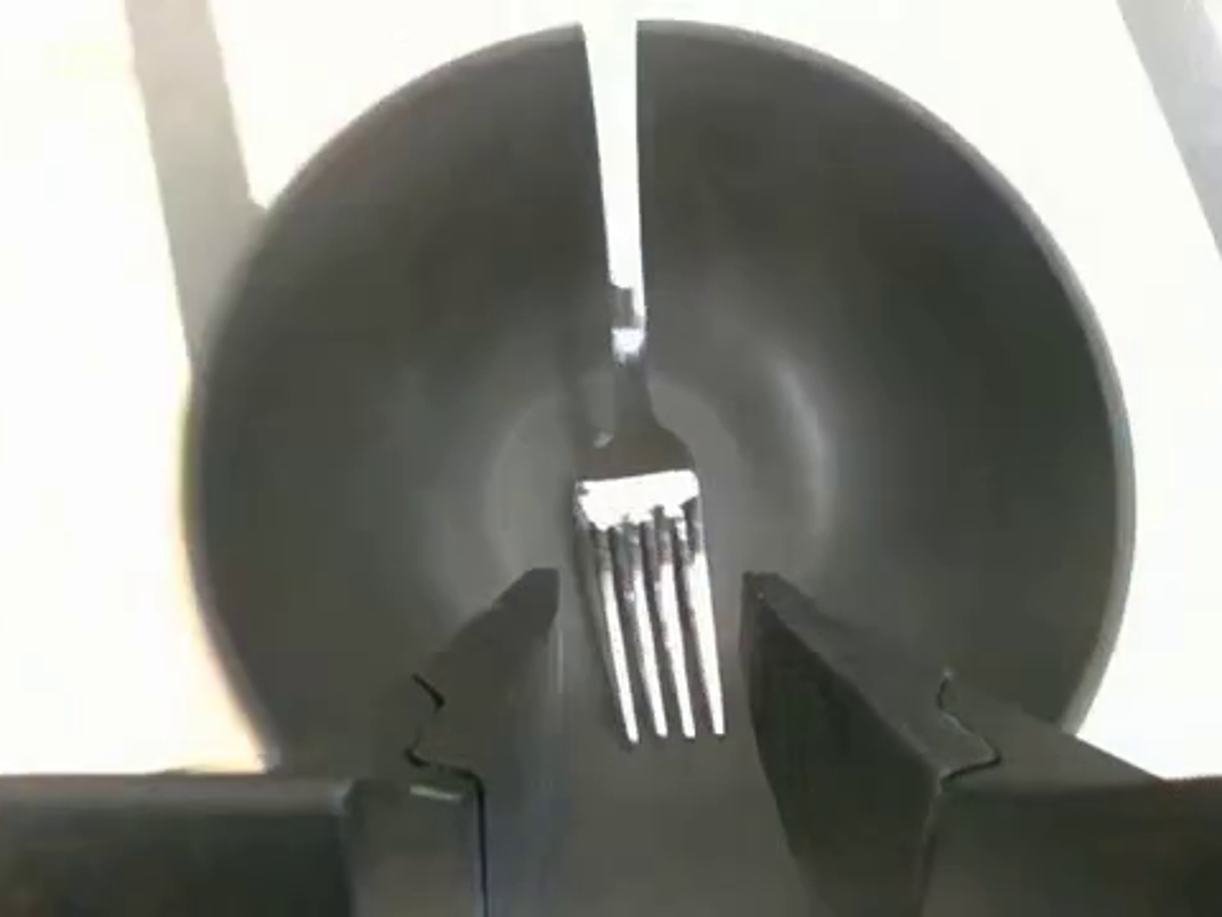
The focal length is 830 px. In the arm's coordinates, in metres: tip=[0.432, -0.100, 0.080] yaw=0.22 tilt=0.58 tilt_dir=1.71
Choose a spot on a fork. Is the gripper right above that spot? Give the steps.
Fork: pixel (637, 495)
Where the gripper would land: (601, 623)
Error right in the image: about 0.008 m
Error up in the image: about 0.029 m
Image right, in the arm's axes = (cos(yaw), sin(yaw)) = (cos(0.22), sin(0.22)) = (0.976, 0.218)
Image up, in the arm's axes = (-sin(yaw), cos(yaw)) = (-0.218, 0.976)
Move = error right * image right + error up * image up = 0.008 * (0.976, 0.218) + 0.029 * (-0.218, 0.976) = (0.001, 0.030) m
New position = tip + move = (0.432, -0.100) + (0.001, 0.030) = (0.433, -0.070) m
Length of the move = sqrt(0.001^2 + 0.030^2) = 0.030 m
Lined up (within 0.02 m)? 0.030 >= 0.02, so no
